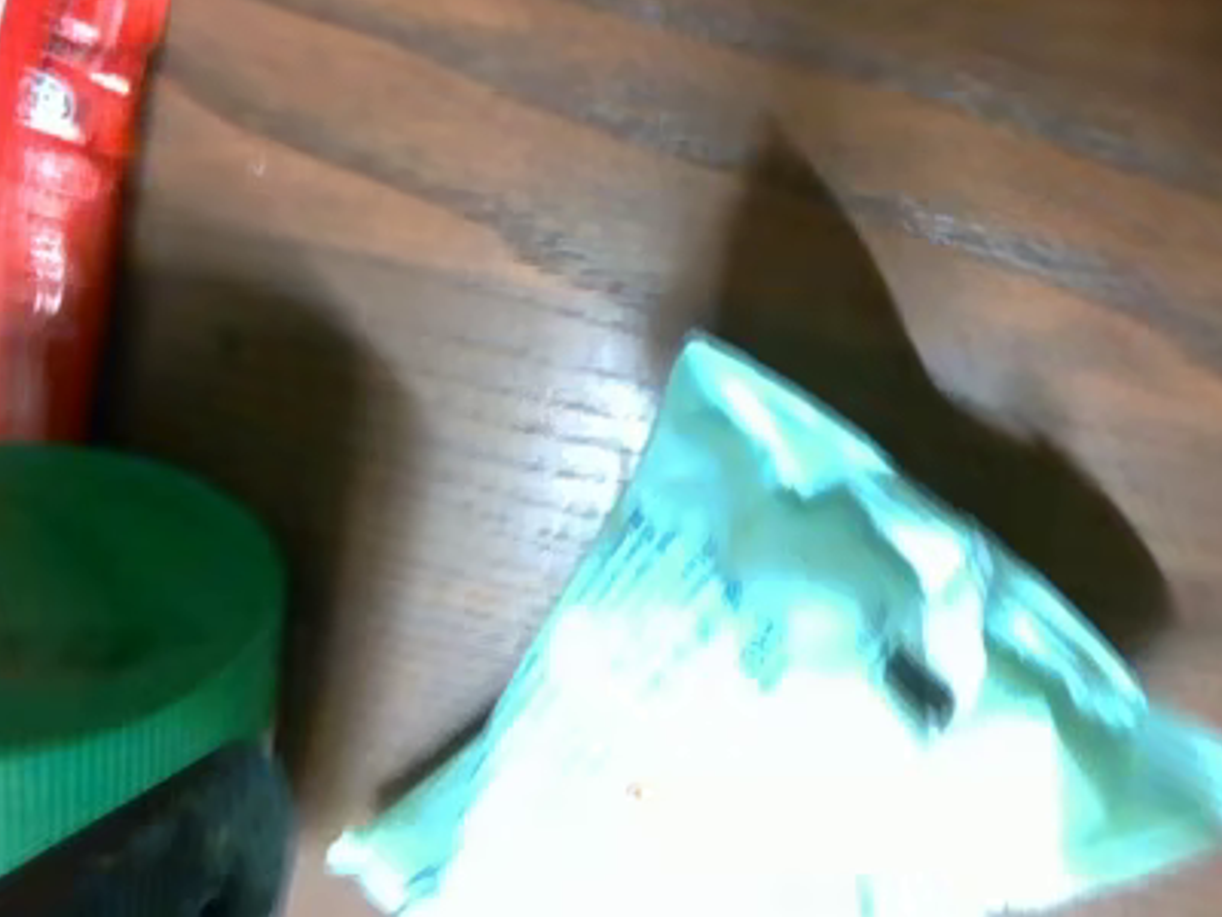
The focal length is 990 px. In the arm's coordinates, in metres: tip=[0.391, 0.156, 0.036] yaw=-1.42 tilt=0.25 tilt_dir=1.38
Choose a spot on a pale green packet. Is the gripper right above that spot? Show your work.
Pale green packet: at (829, 750)
Where the gripper would land: (766, 751)
Offset right in the image ≈ 0.006 m
Offset up in the image ≈ 0.001 m
Image right, in the arm's axes = (cos(yaw), sin(yaw)) = (cos(-1.42), sin(-1.42)) = (0.150, -0.989)
Image up, in the arm's axes = (-sin(yaw), cos(yaw)) = (0.989, 0.150)
Move = offset right × image right + offset up × image up = 0.006 × (0.150, -0.989) + 0.001 × (0.989, 0.150) = (0.002, -0.006) m
Target = tip + move = (0.391, 0.156) + (0.002, -0.006) = (0.393, 0.150) m
Length of the move = √(0.002² + (-0.006)²) = 0.006 m
Lined up (within 0.02 m)? 0.006 < 0.02, so yes
